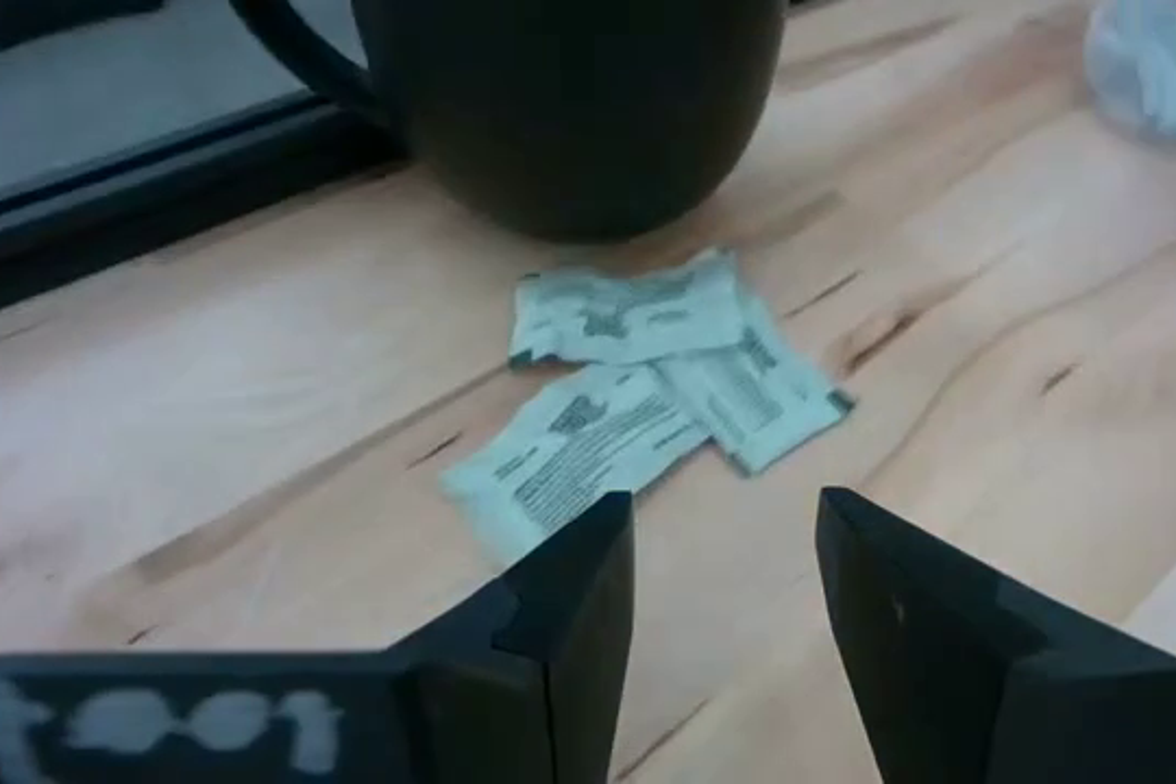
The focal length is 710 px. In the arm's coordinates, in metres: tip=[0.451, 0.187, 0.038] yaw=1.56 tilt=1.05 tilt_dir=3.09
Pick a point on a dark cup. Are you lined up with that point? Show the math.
Dark cup: pixel (567, 109)
Spot straight below the gripper: (711, 613)
Offset right in the image ≈ -0.033 m
Offset up in the image ≈ 0.084 m
Image right, in the arm's axes = (cos(yaw), sin(yaw)) = (cos(1.56), sin(1.56)) = (0.011, 1.000)
Image up, in the arm's axes = (-sin(yaw), cos(yaw)) = (-1.000, 0.011)
Move = offset right · image right + offset up · image up = -0.033 · (0.011, 1.000) + 0.084 · (-1.000, 0.011) = (-0.084, -0.032) m
Target = tip + move = (0.451, 0.187) + (-0.084, -0.032) = (0.367, 0.155) m
Length of the move = √((-0.084)² + (-0.032)²) = 0.090 m
Lined up (within 0.02 m)? 0.090 ≥ 0.02, so no
